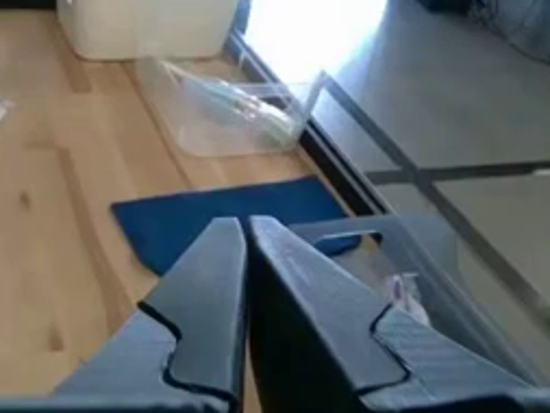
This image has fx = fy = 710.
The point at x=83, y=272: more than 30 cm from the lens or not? Yes
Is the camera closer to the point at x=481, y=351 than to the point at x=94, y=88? Yes
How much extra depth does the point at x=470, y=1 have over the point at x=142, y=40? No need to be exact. My estimate is 293 cm.
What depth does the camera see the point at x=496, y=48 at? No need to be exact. I'd say 344 cm.
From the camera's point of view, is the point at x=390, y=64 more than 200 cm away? Yes
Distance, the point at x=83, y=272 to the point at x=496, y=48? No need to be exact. About 326 cm, straight-line.
